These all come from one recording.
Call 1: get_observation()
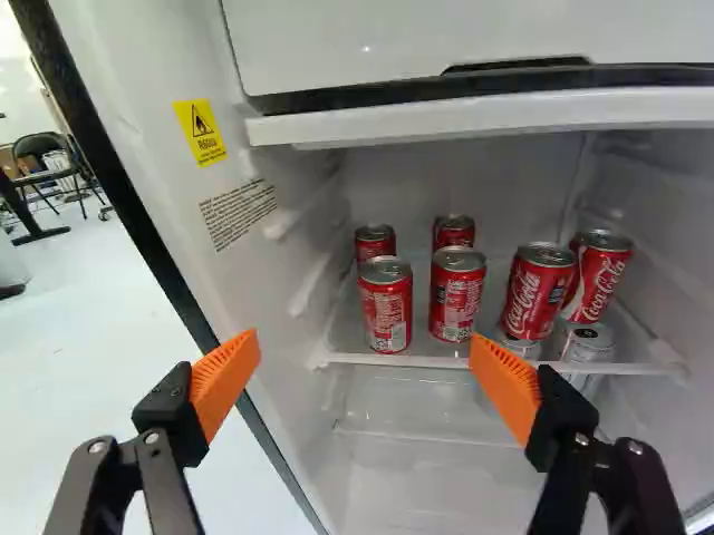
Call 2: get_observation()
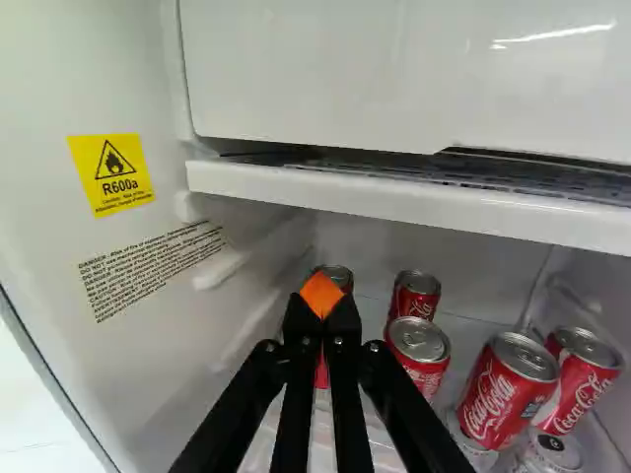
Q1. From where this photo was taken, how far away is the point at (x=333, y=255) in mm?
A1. 441

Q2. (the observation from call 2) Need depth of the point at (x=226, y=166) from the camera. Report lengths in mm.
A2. 121

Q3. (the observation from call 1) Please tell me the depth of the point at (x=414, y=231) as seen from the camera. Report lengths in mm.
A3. 494

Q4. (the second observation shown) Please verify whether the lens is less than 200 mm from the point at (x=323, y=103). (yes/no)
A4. yes

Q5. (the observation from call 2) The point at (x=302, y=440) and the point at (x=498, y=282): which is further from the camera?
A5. point at (x=498, y=282)

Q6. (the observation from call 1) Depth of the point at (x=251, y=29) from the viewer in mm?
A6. 151

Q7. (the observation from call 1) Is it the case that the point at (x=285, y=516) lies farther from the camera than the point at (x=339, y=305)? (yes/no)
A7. yes

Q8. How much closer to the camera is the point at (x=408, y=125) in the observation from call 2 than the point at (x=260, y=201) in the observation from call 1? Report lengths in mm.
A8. 112

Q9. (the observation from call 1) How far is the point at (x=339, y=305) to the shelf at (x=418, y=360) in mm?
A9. 148

